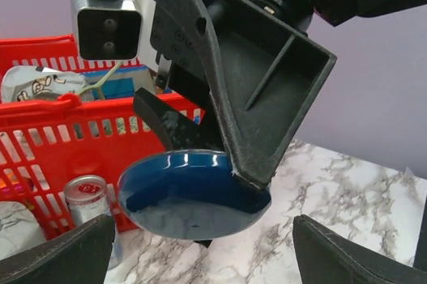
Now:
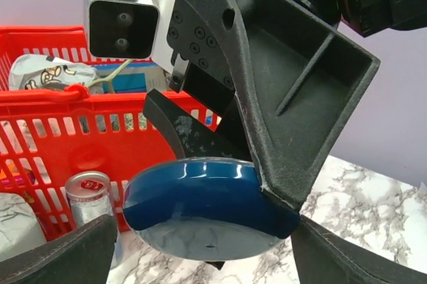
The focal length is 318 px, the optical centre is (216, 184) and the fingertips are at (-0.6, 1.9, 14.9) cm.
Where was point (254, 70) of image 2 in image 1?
[226, 71]
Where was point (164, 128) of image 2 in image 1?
[152, 123]
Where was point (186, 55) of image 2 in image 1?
[169, 55]
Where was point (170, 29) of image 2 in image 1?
[153, 33]
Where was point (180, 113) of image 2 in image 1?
[166, 109]
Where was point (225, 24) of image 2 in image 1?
[199, 31]
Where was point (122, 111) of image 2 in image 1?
[114, 116]
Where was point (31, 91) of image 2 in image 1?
[25, 102]
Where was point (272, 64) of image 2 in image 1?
[242, 64]
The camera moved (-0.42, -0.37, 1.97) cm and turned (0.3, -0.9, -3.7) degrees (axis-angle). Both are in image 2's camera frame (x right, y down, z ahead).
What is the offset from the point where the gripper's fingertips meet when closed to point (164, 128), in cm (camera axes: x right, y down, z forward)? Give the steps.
Match in image 1: (152, 123)
Lens distortion: small
Corrected for the turn = (152, 123) rotated by (-0.3, 0.9, 3.7) degrees = (161, 121)
Shift in y = 121 - 128 = -7 px, too small to triangulate
Depth by eye ≈ 20.7 cm
Right of the camera = (x - centre x) * depth / focal length = (164 - 216) * 20.7 / 318 = -3.4 cm
Down from the camera = (y - centre y) * depth / focal length = (128 - 184) * 20.7 / 318 = -3.6 cm
Offset = (right, down, depth) - fingertips = (-3.4, -3.6, 20.7) - (-0.6, 1.9, 14.9) = (-2.8, -5.5, 5.8) cm
Between the fingers? no
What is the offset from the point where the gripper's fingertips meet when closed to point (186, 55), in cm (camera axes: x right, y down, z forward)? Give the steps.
Match in image 1: (169, 55)
Lens distortion: small
Corrected for the turn = (169, 55) rotated by (-0.3, 0.9, 3.7) degrees = (183, 55)
Shift in x = 183 - 186 = -3 px, too small to triangulate
Depth by eye ≈ 18.4 cm
Right of the camera = (x - centre x) * depth / focal length = (186 - 216) * 18.4 / 318 = -1.7 cm
Down from the camera = (y - centre y) * depth / focal length = (55 - 184) * 18.4 / 318 = -7.5 cm
Offset = (right, down, depth) - fingertips = (-1.7, -7.5, 18.4) - (-0.6, 1.9, 14.9) = (-1.1, -9.4, 3.5) cm
Between the fingers? no
